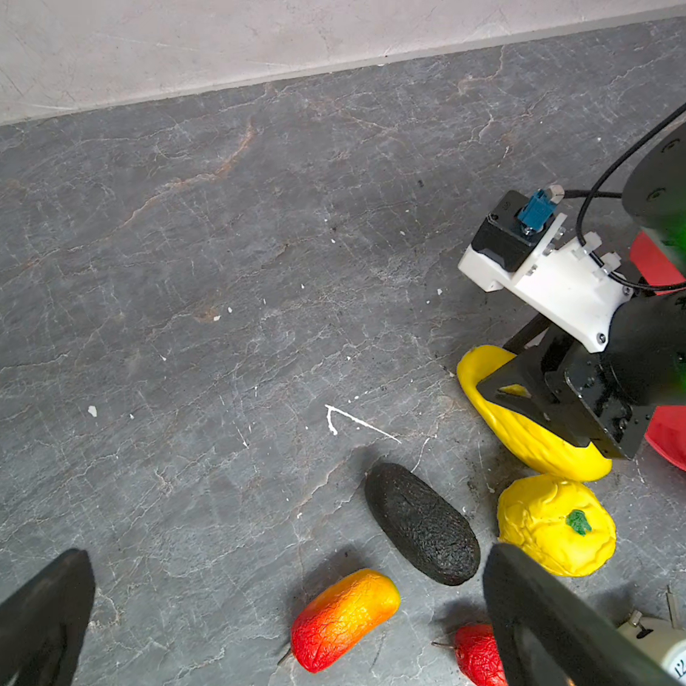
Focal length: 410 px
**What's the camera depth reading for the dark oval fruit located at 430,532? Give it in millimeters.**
285 mm.

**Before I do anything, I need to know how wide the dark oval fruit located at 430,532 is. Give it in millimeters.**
47 mm.

